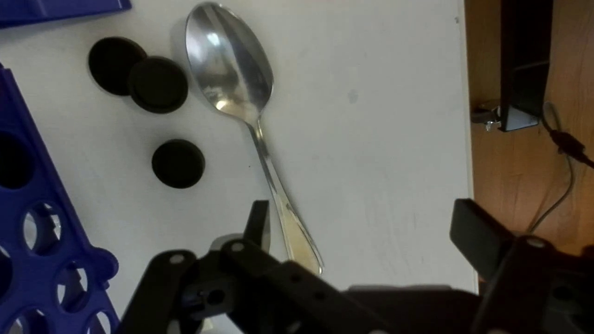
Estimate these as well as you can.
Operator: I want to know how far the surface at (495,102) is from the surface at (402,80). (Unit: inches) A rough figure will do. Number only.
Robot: 27
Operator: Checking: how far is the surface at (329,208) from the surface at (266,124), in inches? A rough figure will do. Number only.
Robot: 3
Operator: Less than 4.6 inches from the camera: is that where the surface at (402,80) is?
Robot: No
